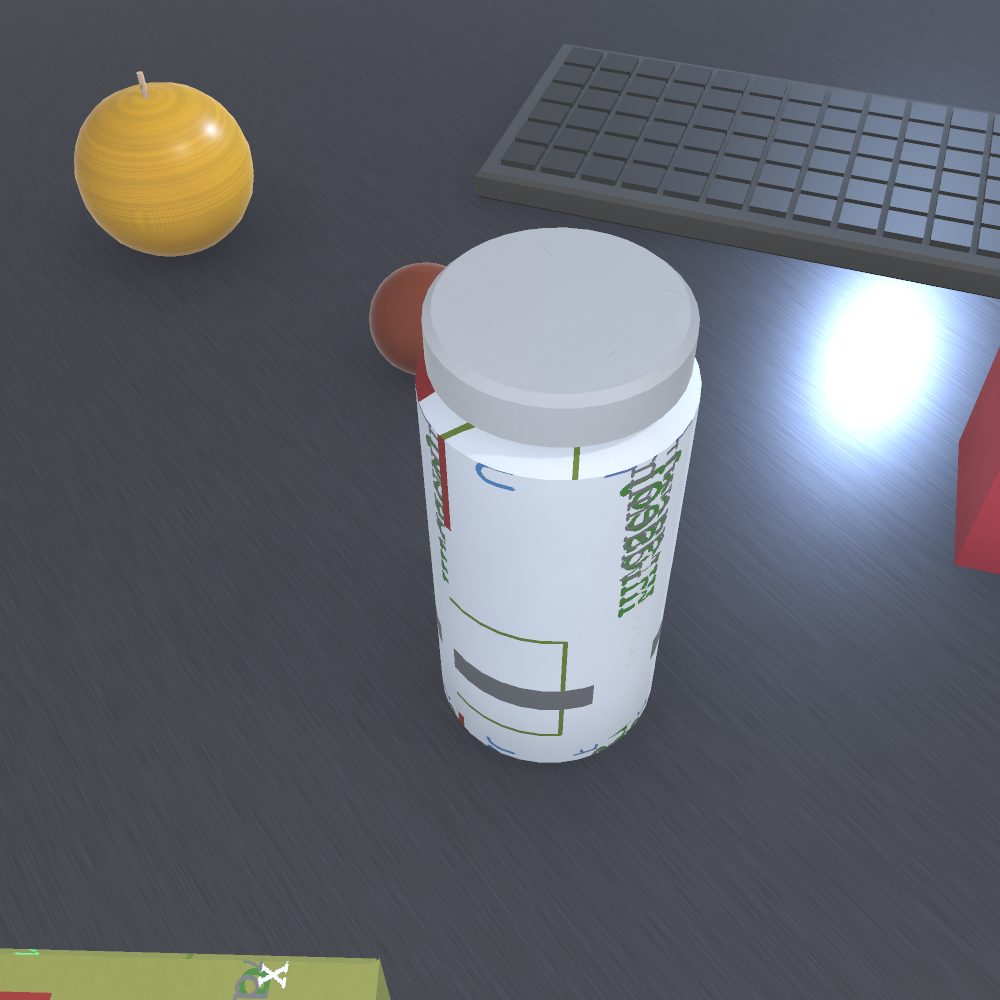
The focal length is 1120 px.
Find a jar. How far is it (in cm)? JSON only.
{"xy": [554, 480], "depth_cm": 23.0}
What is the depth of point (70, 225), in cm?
50.7
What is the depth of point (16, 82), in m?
0.59
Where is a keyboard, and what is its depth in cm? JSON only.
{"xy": [759, 166], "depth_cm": 50.7}
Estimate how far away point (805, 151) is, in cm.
50.9
